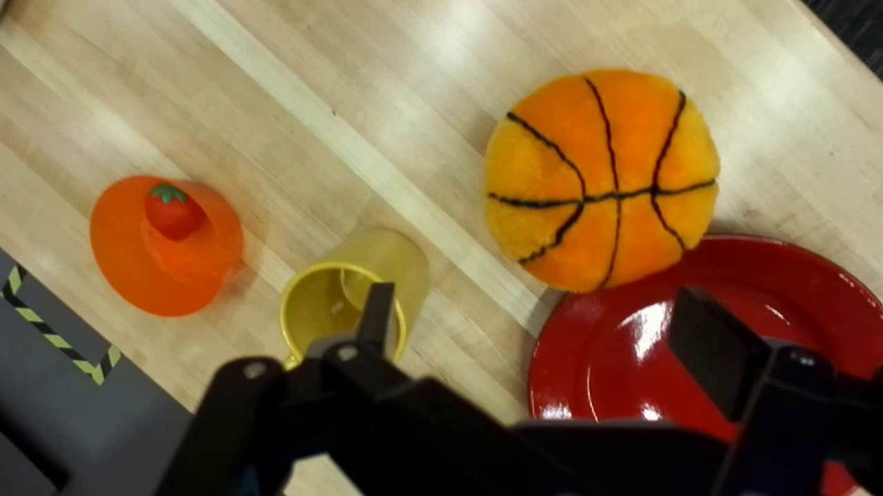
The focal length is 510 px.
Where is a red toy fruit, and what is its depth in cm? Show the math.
Location: (176, 213)
Edge pixels: (155, 230), (188, 194)
Span in the image = sqrt((188 - 155)**2 + (230 - 194)**2) = 49 px
True span ~ 4.0 cm
Depth = focal length * true span / span in the image = 510 * 4.0 / 49 = 41.6 cm
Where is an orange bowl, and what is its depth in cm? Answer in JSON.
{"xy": [131, 255], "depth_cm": 43.1}
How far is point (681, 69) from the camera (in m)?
0.341
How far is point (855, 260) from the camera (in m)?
0.351
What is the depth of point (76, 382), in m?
1.846
